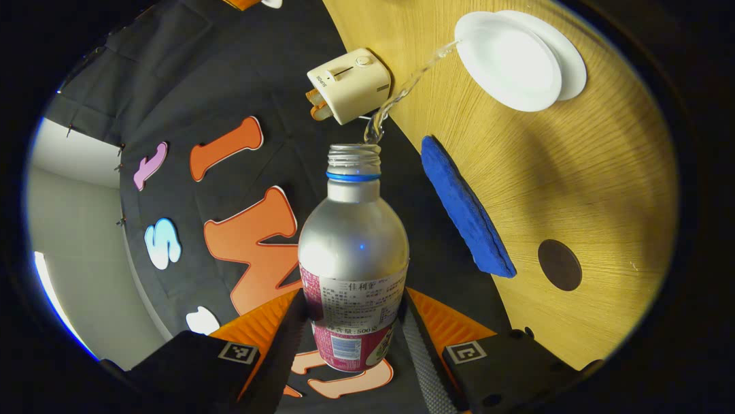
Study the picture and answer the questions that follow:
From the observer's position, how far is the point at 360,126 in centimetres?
56.4

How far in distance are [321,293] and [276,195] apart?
0.49 m

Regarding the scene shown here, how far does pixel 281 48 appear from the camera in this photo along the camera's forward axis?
57.1 centimetres

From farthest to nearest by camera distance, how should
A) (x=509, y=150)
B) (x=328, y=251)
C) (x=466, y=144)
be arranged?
(x=466, y=144) > (x=509, y=150) > (x=328, y=251)

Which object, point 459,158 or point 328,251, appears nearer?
point 328,251

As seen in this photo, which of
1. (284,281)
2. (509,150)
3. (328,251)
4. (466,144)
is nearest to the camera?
(328,251)

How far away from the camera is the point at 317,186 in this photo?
0.54 meters

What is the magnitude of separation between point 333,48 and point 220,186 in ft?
2.32

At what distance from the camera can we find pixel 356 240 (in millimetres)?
95

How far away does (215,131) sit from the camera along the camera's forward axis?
600mm

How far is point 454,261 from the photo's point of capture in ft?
1.60

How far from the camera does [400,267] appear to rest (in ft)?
0.35

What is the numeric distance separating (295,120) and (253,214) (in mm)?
337

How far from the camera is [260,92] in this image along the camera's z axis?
617mm

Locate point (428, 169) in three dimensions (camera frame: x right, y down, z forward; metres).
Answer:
(0.147, -0.101, 0.504)

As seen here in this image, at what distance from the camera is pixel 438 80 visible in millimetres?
269

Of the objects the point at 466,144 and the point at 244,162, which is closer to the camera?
the point at 466,144

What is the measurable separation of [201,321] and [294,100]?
0.91 metres

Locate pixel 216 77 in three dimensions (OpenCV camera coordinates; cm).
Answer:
(-58.9, -59.5, 56.3)

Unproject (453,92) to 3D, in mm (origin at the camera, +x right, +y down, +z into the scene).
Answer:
(129, -186, 256)

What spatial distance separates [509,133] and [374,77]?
32.1cm

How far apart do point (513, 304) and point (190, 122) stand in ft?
4.27

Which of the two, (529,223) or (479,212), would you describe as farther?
(479,212)
